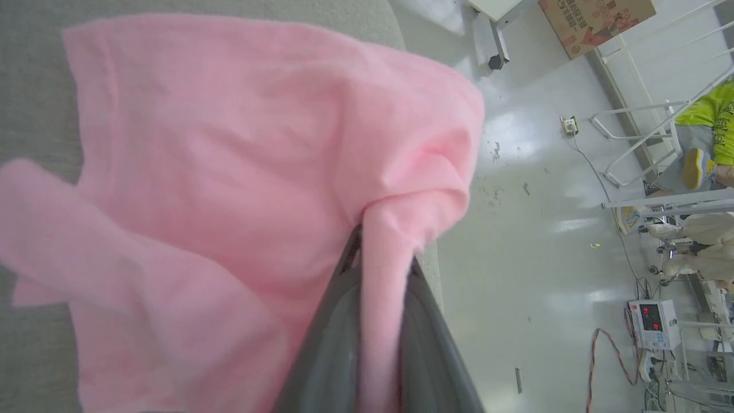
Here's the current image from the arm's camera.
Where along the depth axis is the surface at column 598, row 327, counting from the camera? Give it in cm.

125.4 centimetres

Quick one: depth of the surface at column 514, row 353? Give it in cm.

89.9 centimetres

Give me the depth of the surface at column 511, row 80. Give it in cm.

127.4 centimetres

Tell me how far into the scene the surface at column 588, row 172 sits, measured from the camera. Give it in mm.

1544 millimetres

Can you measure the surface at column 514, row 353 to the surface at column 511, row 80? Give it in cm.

112.2 centimetres

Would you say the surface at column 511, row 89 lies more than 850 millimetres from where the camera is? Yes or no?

yes

